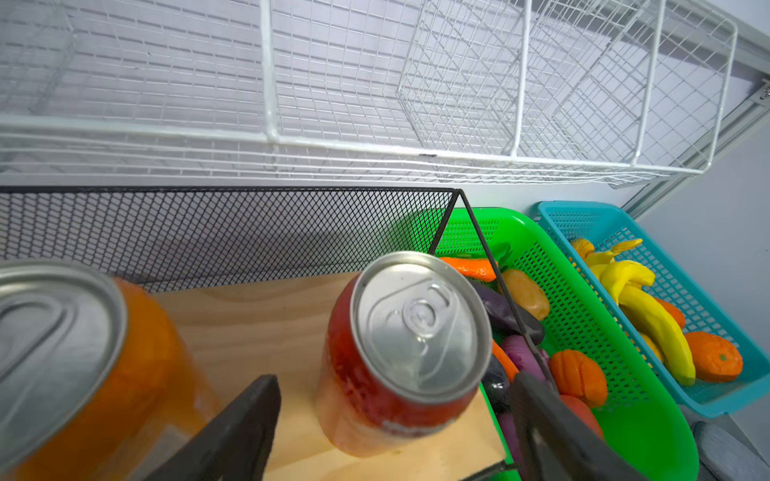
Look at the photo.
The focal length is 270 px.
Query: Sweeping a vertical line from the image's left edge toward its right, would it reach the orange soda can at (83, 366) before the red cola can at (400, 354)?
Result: yes
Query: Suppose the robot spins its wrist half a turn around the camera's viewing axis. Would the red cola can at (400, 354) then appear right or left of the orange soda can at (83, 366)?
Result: left
